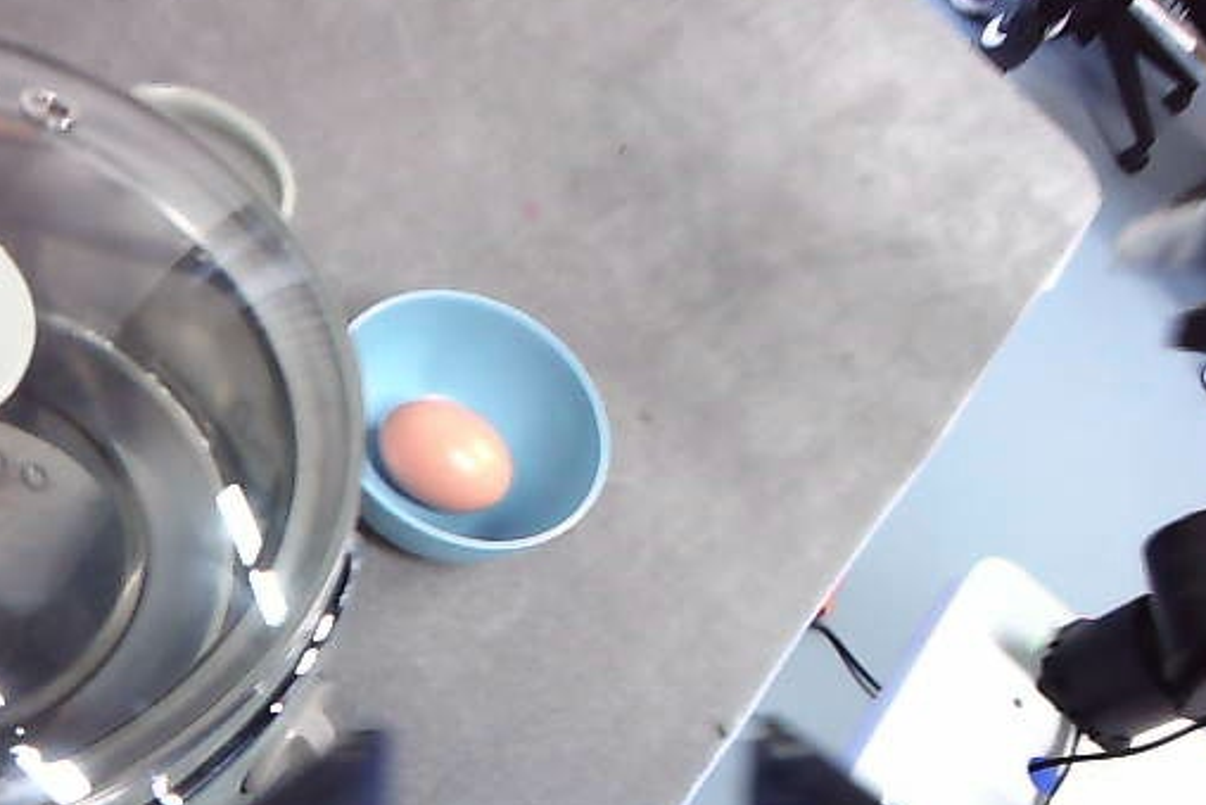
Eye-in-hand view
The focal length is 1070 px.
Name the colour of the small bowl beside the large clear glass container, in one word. Blue
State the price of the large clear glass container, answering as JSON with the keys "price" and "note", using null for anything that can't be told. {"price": null, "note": "The price can't be told from the photo."}
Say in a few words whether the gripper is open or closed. It is open.
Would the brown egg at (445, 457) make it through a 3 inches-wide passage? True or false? True.
